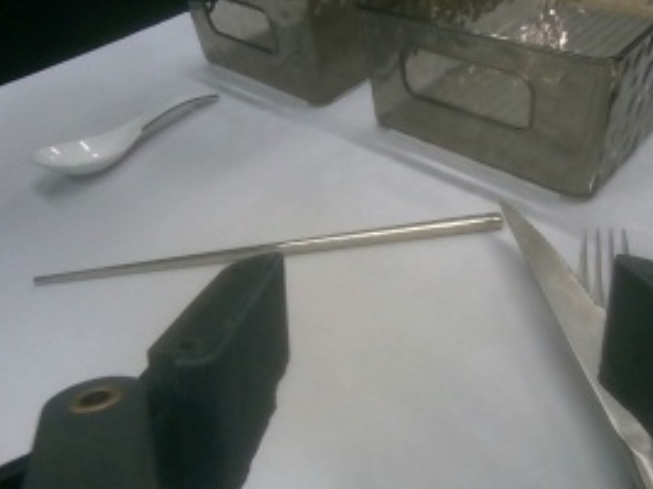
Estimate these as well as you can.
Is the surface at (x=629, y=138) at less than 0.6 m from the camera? Yes
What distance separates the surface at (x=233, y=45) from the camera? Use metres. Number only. 0.416
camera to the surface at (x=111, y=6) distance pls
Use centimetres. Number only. 68.7
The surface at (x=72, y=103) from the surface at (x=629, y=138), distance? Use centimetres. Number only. 40.7
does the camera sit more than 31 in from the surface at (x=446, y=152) No
